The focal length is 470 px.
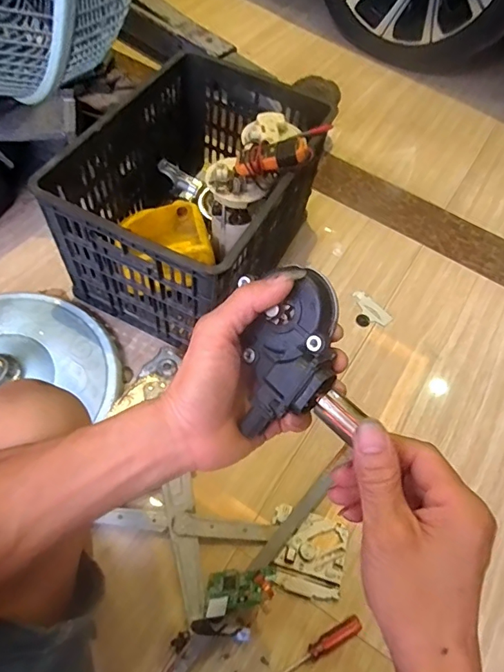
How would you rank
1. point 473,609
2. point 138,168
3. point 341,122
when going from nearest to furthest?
1. point 473,609
2. point 138,168
3. point 341,122

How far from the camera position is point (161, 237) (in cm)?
97.2

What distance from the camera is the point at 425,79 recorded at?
4.615 feet

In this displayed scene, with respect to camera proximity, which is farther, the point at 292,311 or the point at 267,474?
the point at 267,474

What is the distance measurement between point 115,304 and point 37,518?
62.0 centimetres

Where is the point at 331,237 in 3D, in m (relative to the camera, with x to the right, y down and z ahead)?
(0.179, -0.220, 1.051)

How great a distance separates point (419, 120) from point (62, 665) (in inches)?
55.40

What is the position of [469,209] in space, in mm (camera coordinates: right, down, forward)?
(523, -304, 1127)

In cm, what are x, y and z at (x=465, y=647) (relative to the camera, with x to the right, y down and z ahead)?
(10.9, 15.9, 24.0)

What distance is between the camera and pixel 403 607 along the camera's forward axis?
0.241 metres

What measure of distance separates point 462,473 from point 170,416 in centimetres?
65.0

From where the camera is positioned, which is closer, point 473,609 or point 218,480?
point 473,609

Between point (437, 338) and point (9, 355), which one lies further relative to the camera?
point (437, 338)

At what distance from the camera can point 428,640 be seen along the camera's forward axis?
0.772 feet

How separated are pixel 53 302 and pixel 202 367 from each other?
67.1cm

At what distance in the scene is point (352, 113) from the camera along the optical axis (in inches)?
51.48

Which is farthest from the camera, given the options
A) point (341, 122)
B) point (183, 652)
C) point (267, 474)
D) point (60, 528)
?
point (341, 122)

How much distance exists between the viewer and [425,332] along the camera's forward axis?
943mm

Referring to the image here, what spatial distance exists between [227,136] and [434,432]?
0.738m

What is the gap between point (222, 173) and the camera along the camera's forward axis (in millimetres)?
797

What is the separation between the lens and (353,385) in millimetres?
873

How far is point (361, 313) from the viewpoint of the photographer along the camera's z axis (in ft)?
3.084

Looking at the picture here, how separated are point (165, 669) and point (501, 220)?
1.127 m
